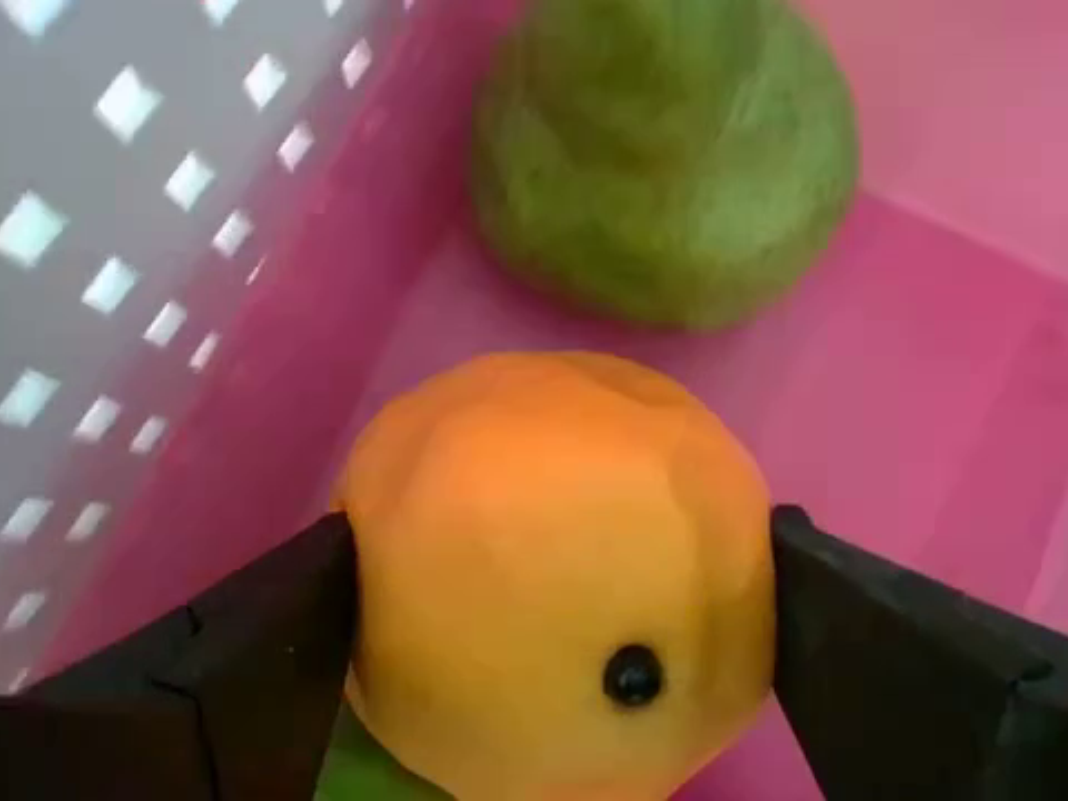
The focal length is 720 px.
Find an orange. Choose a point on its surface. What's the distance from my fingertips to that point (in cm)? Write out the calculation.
Where the fingertips would meet: pixel (544, 534), depth ≈ 11.0 cm
Orange: pixel (552, 497), depth ≈ 8.5 cm
Forward = object depth - fingertip depth = 8.5 - 11.0 = -2.5 cm
Right of the fingertips ≈ -0.1 cm
Down from the fingertips ≈ -0.9 cm
Straight-line distance = √(forward² + right² + down²) = √((-2.5)² + (-0.1)² + (-0.9)²) = 2.7 cm
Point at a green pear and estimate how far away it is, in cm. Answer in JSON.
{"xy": [666, 145], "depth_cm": 11.7}
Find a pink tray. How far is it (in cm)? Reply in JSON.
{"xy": [948, 392], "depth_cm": 17.6}
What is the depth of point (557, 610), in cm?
8.3
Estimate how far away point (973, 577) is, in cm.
16.9
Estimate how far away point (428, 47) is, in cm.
14.7
